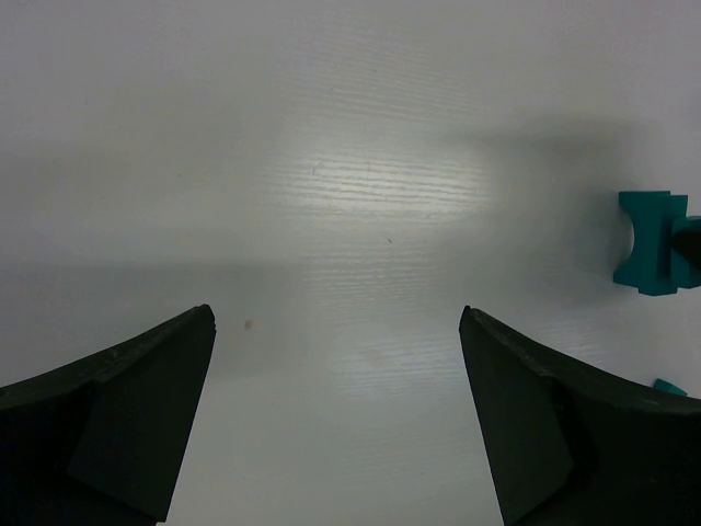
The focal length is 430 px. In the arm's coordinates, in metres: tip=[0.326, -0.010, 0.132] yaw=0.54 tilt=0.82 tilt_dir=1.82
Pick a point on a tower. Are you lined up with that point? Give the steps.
Tower: at (646, 243)
Going straight down, the gripper lands at: (284, 275)
Gap right in the picture ≈ 0.271 m
Gap up in the picture ≈ 0.014 m
Picture right, in the arm's axes = (cos(yaw), sin(yaw)) = (cos(0.54), sin(0.54)) = (0.858, 0.514)
Picture up, in the arm's axes = (-sin(yaw), cos(yaw)) = (-0.514, 0.858)
Move = gap right * picture right + gap up * picture up = 0.271 * (0.858, 0.514) + 0.014 * (-0.514, 0.858) = (0.225, 0.151) m
Target = tip + move = (0.326, -0.010) + (0.225, 0.151) = (0.551, 0.141) m
Length of the move = sqrt(0.225^2 + 0.151^2) = 0.271 m
Lined up (within 0.02 m)? 0.271 >= 0.02, so no
